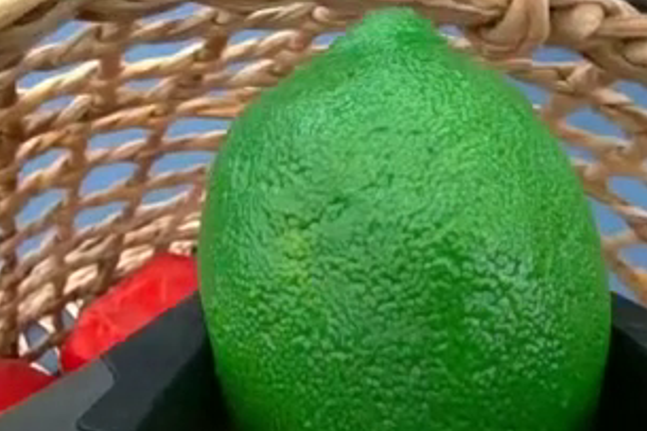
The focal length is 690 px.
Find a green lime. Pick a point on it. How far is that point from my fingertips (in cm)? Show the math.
Where the fingertips would meet: at (397, 307), depth ~ 11.0 cm
Green lime: at (401, 277), depth ~ 6.7 cm
Ahead = object depth - fingertip depth = 6.7 - 11.0 = -4.3 cm
Right of the fingertips ~ -0.4 cm
Down from the fingertips ~ -1.0 cm
Distance = sqrt(ahead**2 + right**2 + down**2) = sqrt((-4.3)**2 + (-0.4)**2 + (-1.0)**2) = 4.4 cm
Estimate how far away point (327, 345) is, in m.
0.068
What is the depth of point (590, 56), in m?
0.149
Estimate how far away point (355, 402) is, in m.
0.068
